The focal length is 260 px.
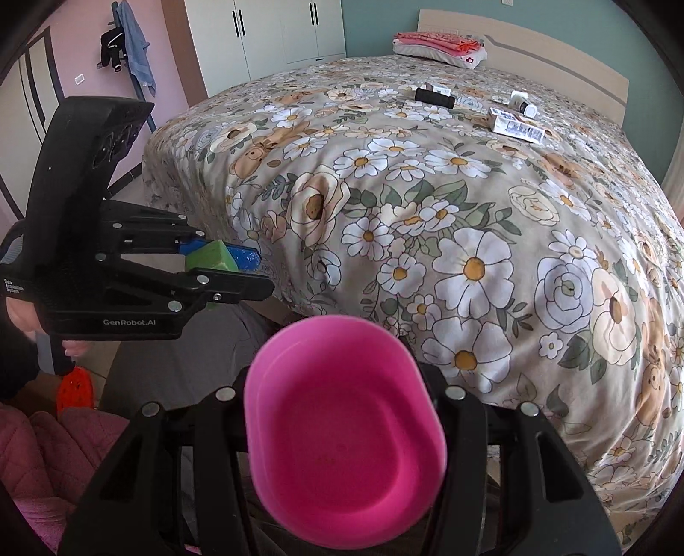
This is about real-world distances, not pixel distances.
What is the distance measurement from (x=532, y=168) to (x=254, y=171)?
402 mm

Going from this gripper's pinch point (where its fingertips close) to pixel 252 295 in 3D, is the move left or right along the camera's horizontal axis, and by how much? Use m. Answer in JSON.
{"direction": "left", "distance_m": 0.054}

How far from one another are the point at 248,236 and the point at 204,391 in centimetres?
22.7

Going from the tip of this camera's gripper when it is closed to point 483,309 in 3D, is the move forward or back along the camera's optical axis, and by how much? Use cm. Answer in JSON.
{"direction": "forward", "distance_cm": 5.8}

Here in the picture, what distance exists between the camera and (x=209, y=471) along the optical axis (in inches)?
1.77

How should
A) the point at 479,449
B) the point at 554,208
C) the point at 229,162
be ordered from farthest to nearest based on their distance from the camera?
the point at 229,162 → the point at 554,208 → the point at 479,449

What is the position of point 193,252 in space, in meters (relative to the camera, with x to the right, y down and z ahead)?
(-0.098, -0.019, 0.157)

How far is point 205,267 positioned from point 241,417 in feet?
0.331

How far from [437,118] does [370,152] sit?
23.6cm

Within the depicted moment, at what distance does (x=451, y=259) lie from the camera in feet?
0.673

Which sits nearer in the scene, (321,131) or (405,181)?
(405,181)

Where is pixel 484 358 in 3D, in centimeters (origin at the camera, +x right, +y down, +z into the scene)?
(11.9, 6.4, 18.5)

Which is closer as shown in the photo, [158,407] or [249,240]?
[158,407]

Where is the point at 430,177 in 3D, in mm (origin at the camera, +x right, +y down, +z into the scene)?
(95, -107, 247)

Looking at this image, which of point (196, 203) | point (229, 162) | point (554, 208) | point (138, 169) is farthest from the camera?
point (138, 169)

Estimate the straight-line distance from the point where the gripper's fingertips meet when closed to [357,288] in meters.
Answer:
0.131

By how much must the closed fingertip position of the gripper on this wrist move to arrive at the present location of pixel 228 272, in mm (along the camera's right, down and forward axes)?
(-65, -41, 13)

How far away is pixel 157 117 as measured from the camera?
63.89 inches

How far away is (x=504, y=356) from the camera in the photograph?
0.175 metres

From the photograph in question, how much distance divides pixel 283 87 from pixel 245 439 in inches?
37.13

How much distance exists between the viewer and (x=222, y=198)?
374 millimetres

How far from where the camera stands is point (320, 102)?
48.6 centimetres

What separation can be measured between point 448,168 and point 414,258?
0.409ft

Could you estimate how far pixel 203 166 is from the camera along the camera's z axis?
0.398 meters

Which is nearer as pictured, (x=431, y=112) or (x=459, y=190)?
(x=459, y=190)

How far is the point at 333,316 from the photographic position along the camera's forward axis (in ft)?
0.271

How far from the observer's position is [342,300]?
10.94 inches
